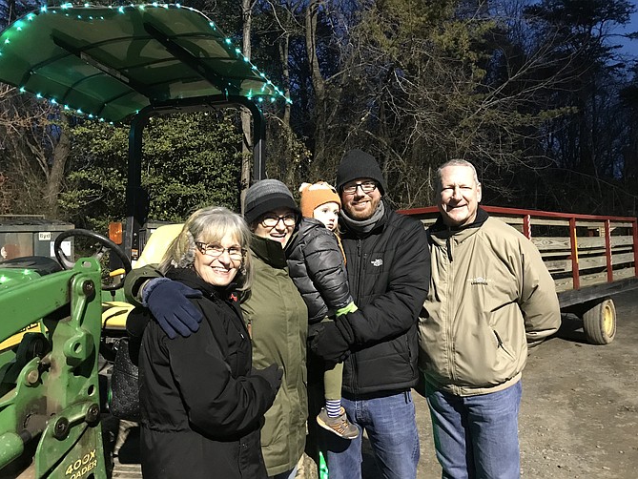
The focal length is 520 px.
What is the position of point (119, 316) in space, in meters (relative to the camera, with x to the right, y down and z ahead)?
(-1.16, 0.45, 3.04)

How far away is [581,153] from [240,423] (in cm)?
2406

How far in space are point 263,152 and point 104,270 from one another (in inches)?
306

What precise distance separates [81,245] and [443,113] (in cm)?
869

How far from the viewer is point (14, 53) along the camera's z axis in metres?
2.94

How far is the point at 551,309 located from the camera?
2.34m

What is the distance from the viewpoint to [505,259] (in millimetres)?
2272

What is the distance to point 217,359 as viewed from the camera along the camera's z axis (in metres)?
1.57

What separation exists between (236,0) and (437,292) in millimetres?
13272

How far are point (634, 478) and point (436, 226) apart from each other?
8.75 feet

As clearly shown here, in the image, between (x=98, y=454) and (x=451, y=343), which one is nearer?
(x=98, y=454)

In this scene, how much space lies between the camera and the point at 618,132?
2323cm

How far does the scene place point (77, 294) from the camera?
6.03ft

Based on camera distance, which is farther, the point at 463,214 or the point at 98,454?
the point at 463,214

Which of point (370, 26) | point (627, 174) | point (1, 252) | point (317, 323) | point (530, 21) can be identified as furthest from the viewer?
point (627, 174)

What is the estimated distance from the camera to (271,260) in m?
2.04

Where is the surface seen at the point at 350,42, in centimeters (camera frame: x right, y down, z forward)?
(74, -462, 1225)

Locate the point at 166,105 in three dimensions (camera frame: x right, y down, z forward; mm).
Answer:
(-1034, -908, 3538)

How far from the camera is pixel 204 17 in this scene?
2.55m

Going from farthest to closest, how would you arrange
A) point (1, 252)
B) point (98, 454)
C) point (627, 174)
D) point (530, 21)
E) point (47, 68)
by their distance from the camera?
point (627, 174) → point (530, 21) → point (1, 252) → point (47, 68) → point (98, 454)

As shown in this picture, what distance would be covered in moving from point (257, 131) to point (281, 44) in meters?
12.3

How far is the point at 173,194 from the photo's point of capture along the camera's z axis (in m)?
11.8

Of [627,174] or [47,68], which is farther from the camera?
[627,174]
